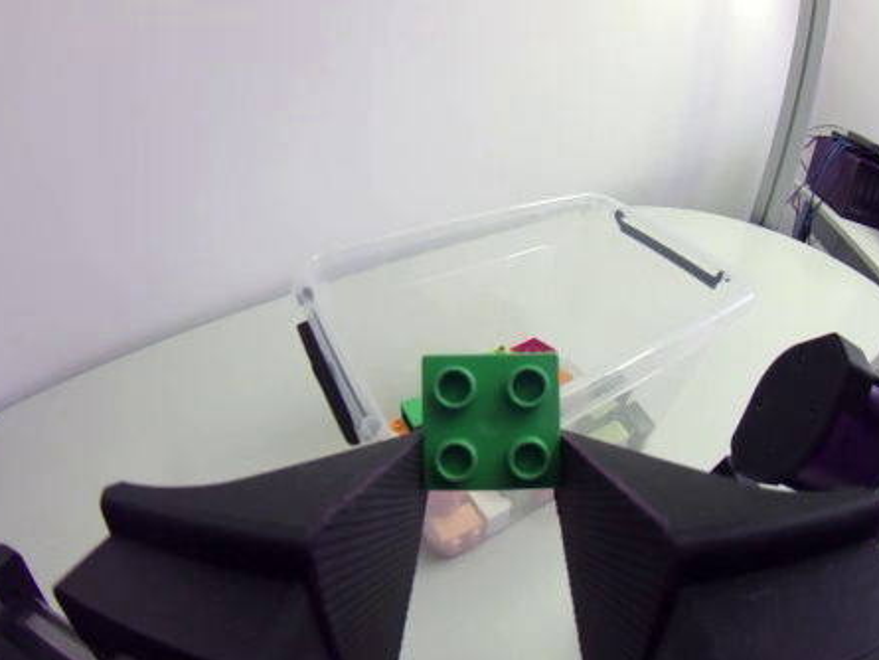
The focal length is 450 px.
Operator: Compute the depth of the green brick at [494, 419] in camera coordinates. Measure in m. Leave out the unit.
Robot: 0.097
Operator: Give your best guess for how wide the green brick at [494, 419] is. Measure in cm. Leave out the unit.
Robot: 3.1
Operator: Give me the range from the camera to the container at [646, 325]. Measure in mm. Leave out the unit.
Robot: 387
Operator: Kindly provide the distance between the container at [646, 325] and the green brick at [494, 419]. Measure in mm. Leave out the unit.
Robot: 322
